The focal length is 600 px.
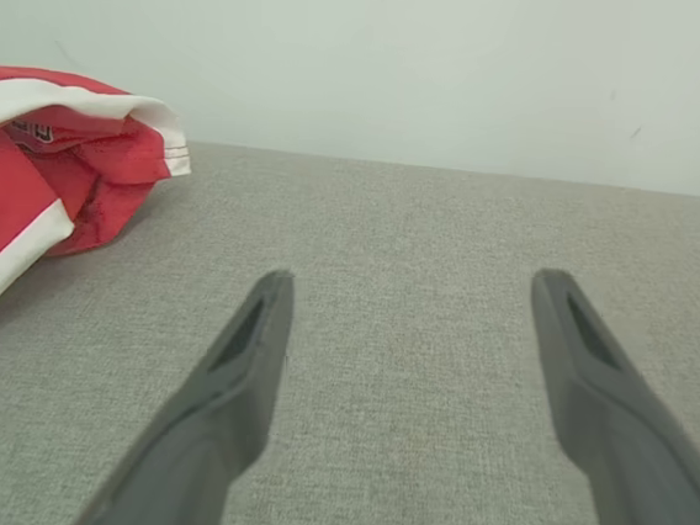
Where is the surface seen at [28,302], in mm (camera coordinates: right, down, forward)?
(-154, 19, 299)

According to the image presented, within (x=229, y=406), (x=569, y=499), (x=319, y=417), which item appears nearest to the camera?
(x=229, y=406)

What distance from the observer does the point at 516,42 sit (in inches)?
22.78

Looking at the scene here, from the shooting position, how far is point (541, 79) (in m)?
0.594

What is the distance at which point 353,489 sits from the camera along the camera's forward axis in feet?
0.723

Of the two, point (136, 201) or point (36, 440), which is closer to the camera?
point (36, 440)

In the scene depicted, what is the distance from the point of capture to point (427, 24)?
57.9 cm

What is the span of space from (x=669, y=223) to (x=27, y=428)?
40.0cm

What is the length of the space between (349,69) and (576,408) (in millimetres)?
570

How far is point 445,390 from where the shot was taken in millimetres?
257

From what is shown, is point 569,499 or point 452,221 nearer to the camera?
point 569,499

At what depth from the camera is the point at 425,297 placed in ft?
1.010

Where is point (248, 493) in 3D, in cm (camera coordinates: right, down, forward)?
(-3.6, 8.3, 21.5)

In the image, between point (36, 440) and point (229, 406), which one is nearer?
point (229, 406)

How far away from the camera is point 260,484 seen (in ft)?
0.724

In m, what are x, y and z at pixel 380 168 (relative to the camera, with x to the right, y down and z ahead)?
(0.023, -0.072, 0.456)

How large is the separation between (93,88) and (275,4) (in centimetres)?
29.4

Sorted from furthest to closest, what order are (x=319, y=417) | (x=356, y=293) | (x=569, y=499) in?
(x=356, y=293), (x=319, y=417), (x=569, y=499)

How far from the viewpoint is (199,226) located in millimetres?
362

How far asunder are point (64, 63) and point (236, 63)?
0.175 metres

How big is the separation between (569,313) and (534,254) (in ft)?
0.879

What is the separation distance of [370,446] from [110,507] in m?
0.177

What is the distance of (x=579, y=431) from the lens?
0.268ft
